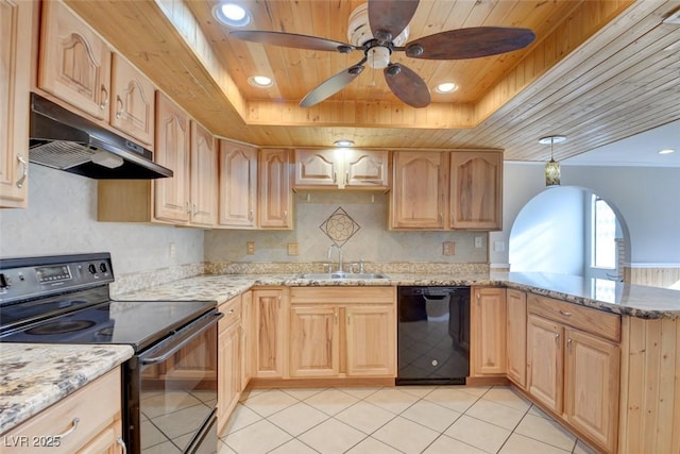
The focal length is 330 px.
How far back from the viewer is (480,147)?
121 inches

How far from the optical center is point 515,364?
257 cm

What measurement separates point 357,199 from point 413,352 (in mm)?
1522

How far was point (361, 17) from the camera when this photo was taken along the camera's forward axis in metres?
1.39

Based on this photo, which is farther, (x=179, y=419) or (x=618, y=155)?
(x=618, y=155)

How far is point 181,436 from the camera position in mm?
1362

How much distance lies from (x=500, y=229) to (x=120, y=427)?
309 cm

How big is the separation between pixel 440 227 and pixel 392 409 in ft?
5.28

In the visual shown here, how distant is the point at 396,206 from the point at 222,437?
7.23 feet

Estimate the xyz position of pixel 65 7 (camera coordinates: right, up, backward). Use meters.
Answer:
(-1.01, 0.81, -1.21)

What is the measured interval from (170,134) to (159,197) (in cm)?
41

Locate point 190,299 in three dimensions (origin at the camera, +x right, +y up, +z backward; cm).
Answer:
(-84, -41, -184)

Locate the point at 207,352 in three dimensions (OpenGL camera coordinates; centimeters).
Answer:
(-67, -64, -166)

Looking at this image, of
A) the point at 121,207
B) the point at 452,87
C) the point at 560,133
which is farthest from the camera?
the point at 560,133

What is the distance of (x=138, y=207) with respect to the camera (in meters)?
1.82

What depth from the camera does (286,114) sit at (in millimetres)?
2490

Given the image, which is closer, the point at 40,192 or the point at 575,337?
the point at 40,192

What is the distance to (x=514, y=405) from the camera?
7.99 feet

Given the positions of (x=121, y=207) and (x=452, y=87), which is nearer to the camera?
(x=121, y=207)

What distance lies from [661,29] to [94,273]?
2812 mm

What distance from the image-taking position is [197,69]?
5.53 ft

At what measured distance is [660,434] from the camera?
1.61 meters

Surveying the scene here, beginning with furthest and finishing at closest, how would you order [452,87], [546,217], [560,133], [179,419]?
[546,217] > [560,133] > [452,87] > [179,419]
